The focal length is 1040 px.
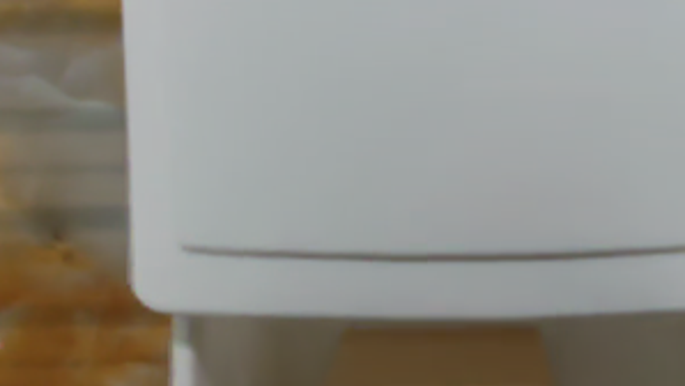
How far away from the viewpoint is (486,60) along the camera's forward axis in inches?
8.67

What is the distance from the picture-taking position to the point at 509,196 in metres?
0.222

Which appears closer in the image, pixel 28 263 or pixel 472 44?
pixel 472 44

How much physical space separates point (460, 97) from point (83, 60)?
0.837 ft

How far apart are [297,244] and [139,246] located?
3.4cm

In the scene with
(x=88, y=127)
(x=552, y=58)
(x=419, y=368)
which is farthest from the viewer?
(x=88, y=127)

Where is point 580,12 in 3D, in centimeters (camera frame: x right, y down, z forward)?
(5.1, -3.9, 21.7)

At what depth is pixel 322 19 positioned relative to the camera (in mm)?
224

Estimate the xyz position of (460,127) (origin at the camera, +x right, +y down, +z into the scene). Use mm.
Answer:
(25, -14, 222)

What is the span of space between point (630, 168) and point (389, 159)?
5.2 centimetres

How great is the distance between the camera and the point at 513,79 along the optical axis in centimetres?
22.0

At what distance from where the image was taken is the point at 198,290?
23.2cm

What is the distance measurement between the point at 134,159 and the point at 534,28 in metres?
0.091

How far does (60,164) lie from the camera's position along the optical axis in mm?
443

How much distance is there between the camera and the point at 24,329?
450mm

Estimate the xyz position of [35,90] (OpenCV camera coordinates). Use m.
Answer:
(-0.124, -0.042, 0.442)

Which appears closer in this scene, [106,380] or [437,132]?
[437,132]

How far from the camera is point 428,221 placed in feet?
0.737

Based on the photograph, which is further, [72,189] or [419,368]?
[72,189]

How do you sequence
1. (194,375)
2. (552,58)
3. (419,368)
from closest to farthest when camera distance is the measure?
(552,58), (194,375), (419,368)

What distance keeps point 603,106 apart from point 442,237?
0.147ft

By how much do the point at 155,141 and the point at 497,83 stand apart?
7.5 cm

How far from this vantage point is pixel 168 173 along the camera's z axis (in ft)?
0.757
